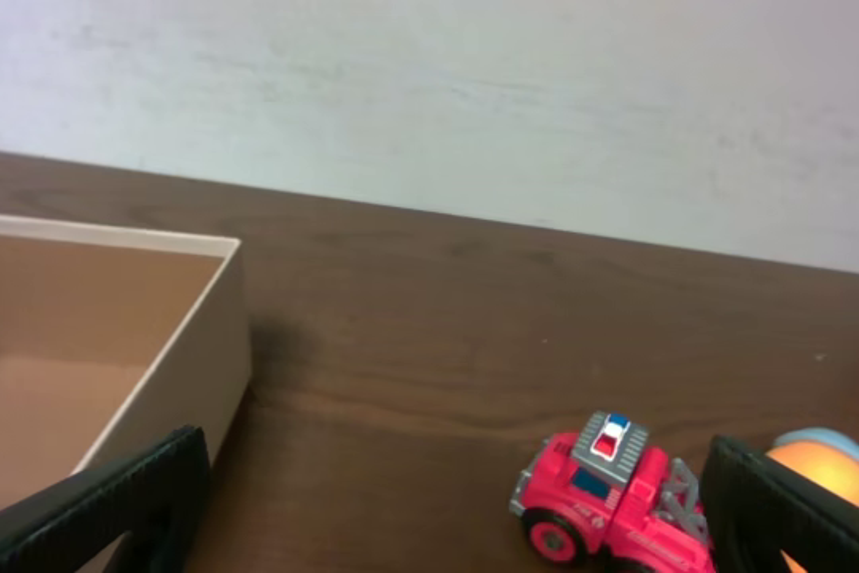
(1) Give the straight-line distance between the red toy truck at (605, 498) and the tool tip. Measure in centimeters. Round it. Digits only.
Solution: 17
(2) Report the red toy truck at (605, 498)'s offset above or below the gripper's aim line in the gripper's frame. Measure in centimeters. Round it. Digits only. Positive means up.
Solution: -12
